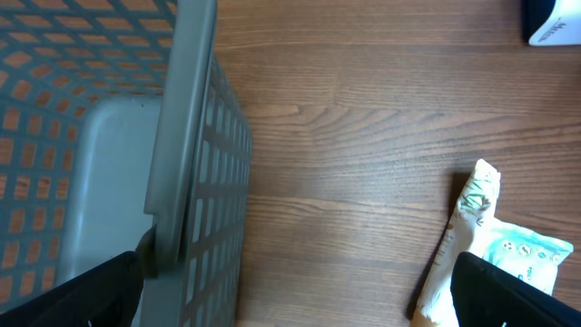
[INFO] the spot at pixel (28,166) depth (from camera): 12 in
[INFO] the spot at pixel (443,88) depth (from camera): 15 in
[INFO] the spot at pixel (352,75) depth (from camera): 15 in
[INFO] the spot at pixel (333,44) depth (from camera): 16 in
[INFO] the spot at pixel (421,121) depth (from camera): 15 in
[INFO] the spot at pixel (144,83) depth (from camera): 14 in
